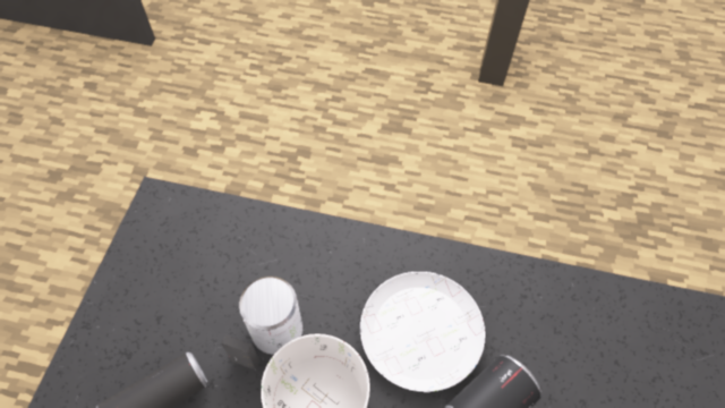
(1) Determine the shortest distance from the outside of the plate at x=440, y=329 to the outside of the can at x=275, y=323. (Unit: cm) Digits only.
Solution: 8
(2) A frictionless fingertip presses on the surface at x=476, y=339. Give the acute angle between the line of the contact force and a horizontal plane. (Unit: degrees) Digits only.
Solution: 52
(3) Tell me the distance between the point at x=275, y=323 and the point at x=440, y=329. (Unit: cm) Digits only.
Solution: 25
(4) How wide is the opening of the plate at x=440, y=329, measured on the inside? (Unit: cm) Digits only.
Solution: 17
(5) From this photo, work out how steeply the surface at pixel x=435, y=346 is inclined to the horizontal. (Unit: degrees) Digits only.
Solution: 0
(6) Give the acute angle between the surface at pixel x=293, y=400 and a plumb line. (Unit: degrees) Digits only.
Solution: 90
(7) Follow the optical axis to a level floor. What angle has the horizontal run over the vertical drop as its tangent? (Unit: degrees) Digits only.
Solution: 31
